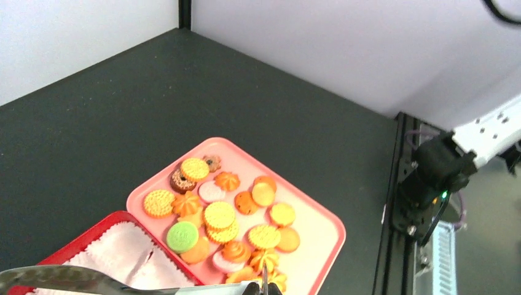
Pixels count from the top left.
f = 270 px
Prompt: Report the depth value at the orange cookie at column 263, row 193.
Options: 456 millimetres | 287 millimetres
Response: 456 millimetres

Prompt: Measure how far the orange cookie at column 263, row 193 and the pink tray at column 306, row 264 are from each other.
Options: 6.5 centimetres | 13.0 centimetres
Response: 13.0 centimetres

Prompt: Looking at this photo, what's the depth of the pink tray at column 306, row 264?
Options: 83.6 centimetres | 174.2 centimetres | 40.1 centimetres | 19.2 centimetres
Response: 40.1 centimetres

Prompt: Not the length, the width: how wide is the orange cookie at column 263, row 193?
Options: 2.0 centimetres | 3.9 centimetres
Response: 3.9 centimetres

